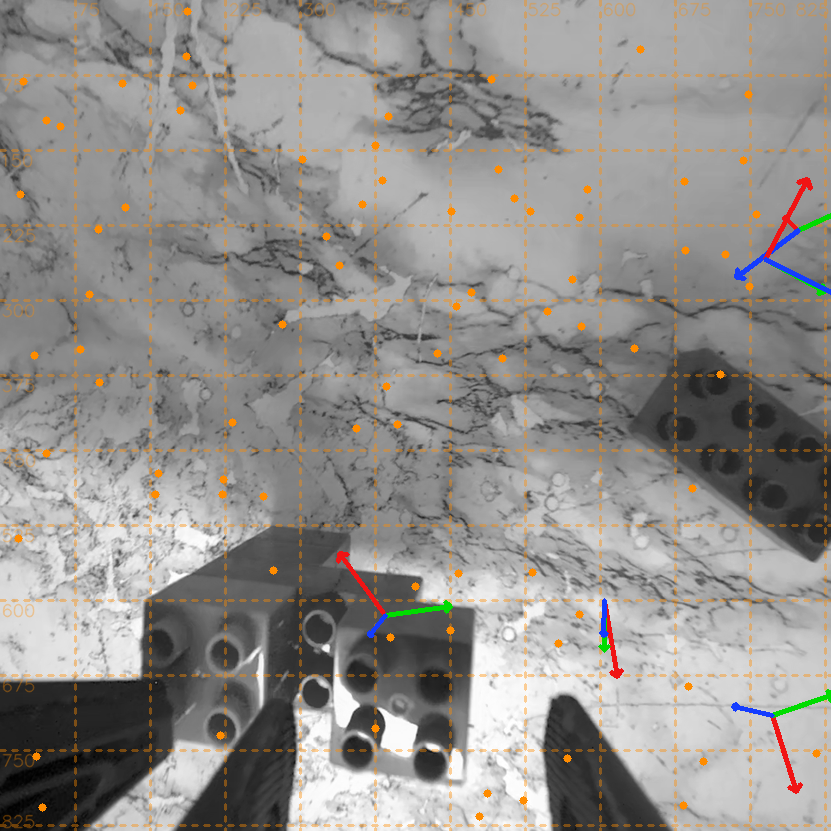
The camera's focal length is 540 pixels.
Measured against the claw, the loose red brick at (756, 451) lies right.
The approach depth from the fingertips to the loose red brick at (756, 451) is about 3.3 inches.
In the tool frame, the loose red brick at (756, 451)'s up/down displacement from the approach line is 0.3 inches up.
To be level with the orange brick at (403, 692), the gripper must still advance 0.8 inches.
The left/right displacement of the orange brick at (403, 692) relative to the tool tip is 0.2 inches left.
